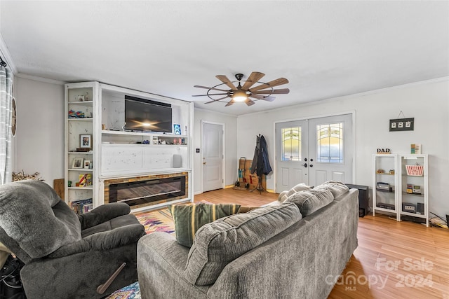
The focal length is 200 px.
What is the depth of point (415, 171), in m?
3.364
